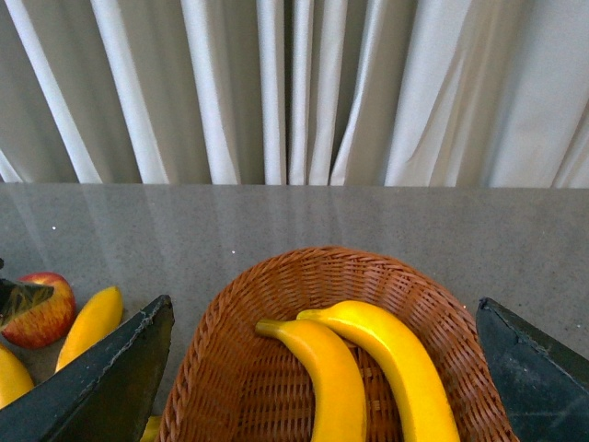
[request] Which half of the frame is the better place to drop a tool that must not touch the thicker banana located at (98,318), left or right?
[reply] Right
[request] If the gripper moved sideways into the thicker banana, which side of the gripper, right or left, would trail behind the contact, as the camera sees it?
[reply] Right
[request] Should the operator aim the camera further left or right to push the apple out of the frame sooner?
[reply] Right
